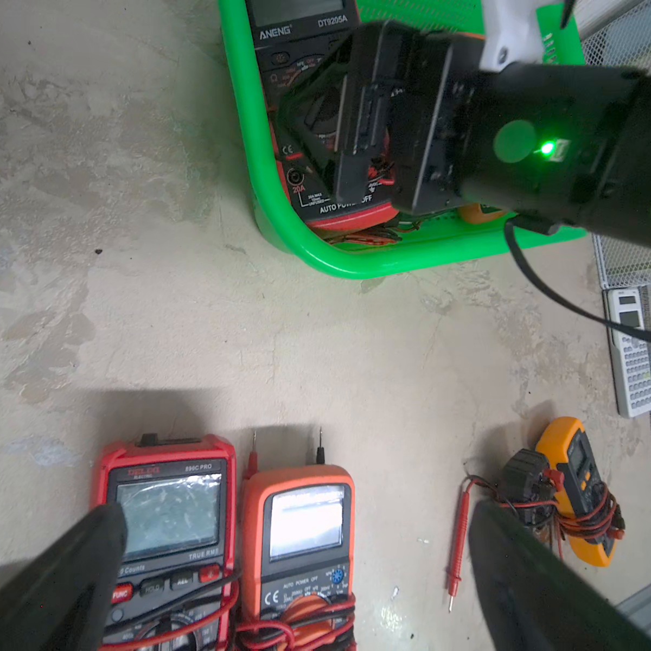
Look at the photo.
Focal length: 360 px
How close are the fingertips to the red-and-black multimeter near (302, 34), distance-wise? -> 0.253 metres
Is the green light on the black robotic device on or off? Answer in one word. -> On
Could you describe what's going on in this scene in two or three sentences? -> A black robotic arm or gripper with a glowing green light reaches over a bright green basket holding multimeters. More multimeters with red and black test leads lie on a worn, grey surface, including a red one, an orange one and a yellow one. A white device with a small screen and many buttons sits near the right edge.
